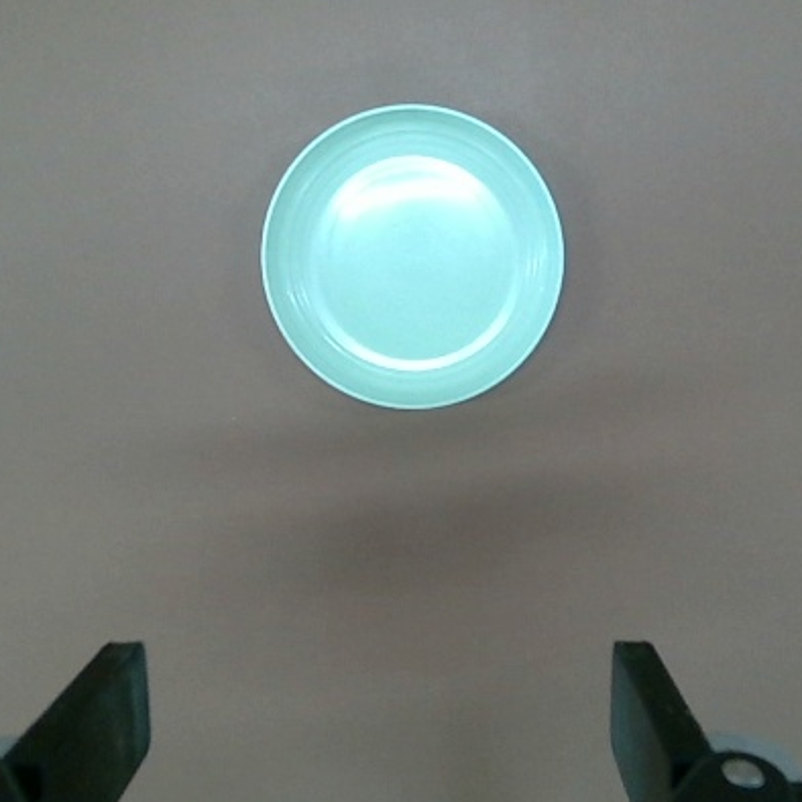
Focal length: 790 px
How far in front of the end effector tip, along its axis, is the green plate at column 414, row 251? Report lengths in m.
0.378 m along the approach axis.

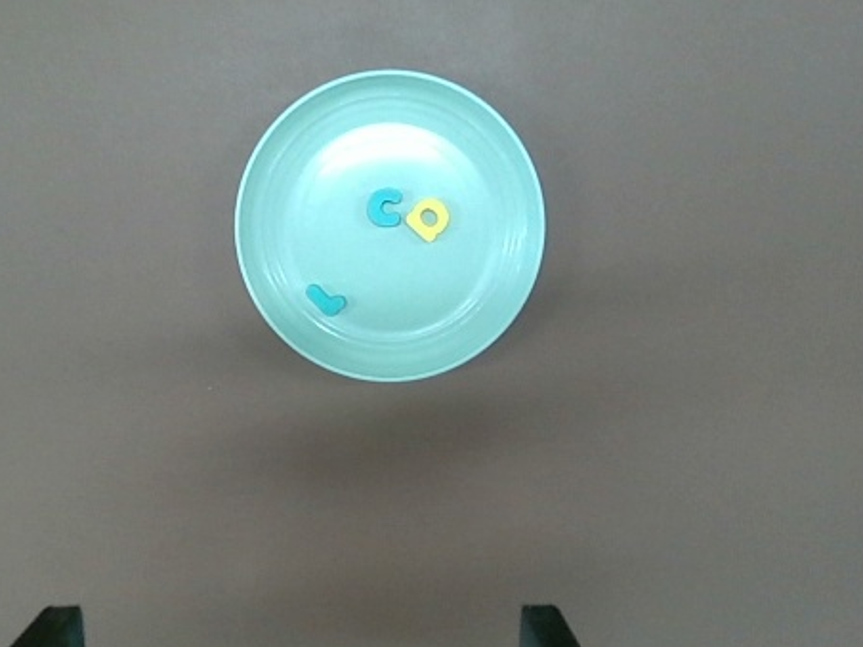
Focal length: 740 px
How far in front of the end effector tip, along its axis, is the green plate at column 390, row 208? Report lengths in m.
0.333 m along the approach axis.

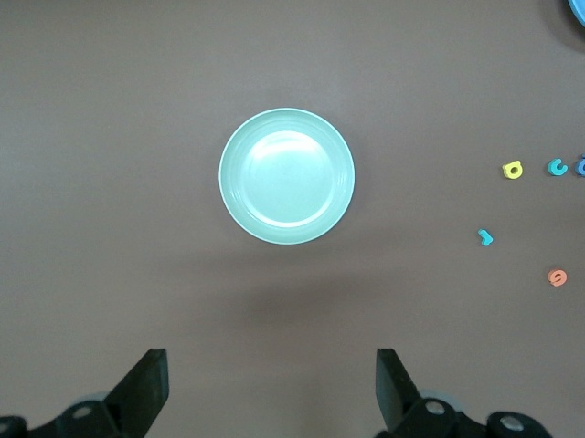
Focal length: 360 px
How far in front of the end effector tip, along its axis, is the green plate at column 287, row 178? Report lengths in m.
0.379 m along the approach axis.

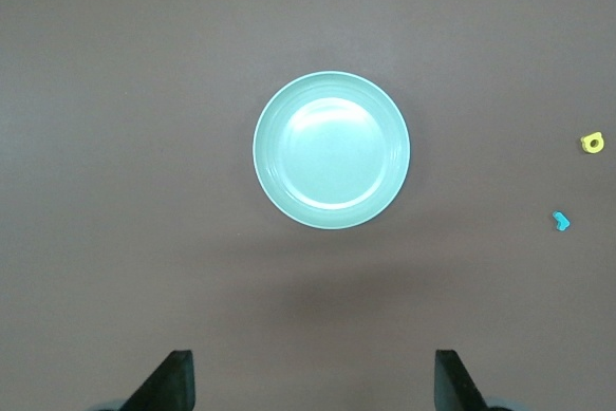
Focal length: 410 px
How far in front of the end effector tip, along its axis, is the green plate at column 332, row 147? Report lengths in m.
0.378 m along the approach axis.

